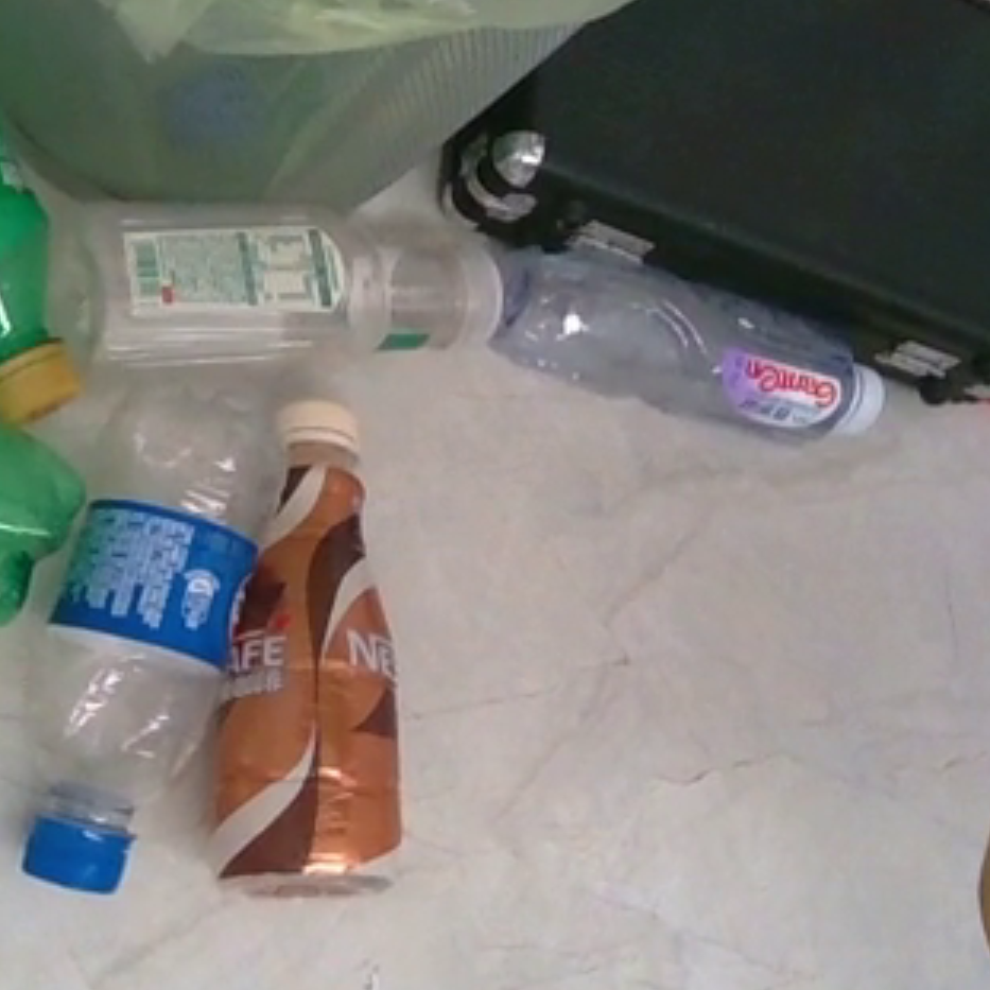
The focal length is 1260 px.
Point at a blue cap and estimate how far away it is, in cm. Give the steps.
Location: (81, 857)
Opposite edges: (26, 844), (122, 866)
Size in the image = sqrt((122 - 26)^2 + (866 - 844)^2) = 98 px
Real size: about 2.9 cm
Distance = focal length * real size / size in the image = 1260 * 2.9 / 98 = 37.3 cm
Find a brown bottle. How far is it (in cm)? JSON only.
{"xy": [307, 724], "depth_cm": 38.1}
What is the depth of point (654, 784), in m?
0.490
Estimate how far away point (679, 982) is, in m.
0.467
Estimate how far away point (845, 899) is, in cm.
50.8
